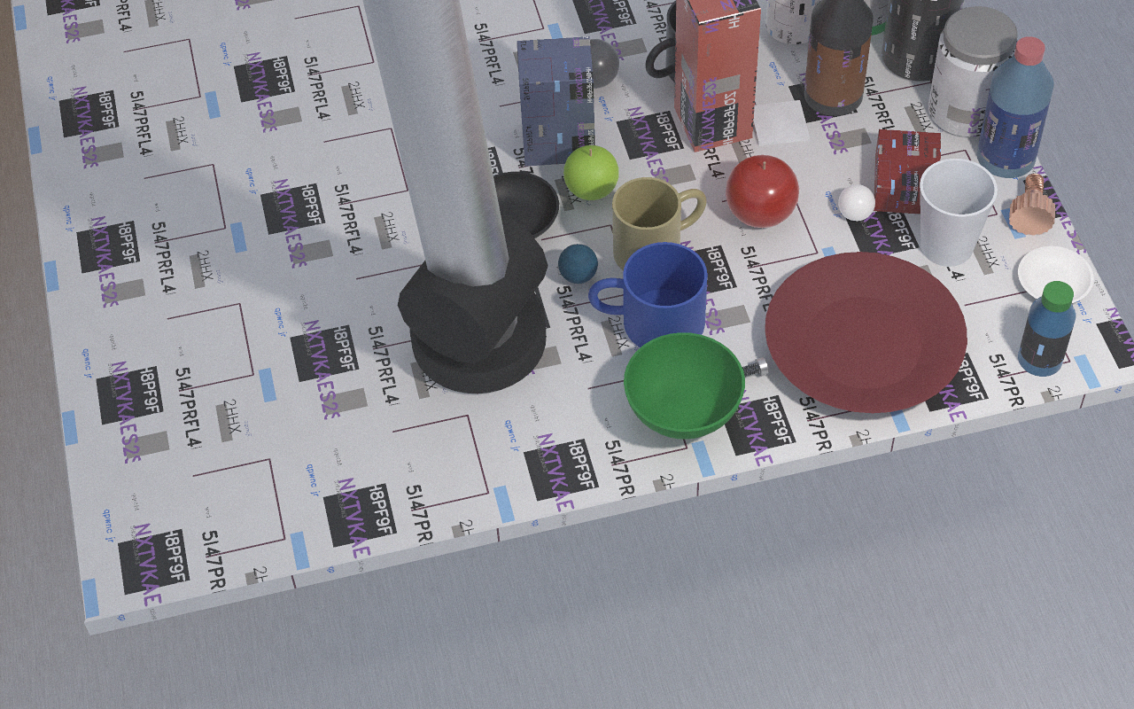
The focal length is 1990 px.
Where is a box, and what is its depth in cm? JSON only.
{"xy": [903, 168], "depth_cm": 217.6}
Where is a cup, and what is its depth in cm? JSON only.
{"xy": [954, 209], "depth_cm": 215.4}
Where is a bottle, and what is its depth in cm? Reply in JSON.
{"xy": [1016, 112], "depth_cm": 213.1}
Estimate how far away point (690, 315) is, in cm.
204.8
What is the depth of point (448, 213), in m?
1.883
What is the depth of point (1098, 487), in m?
2.704
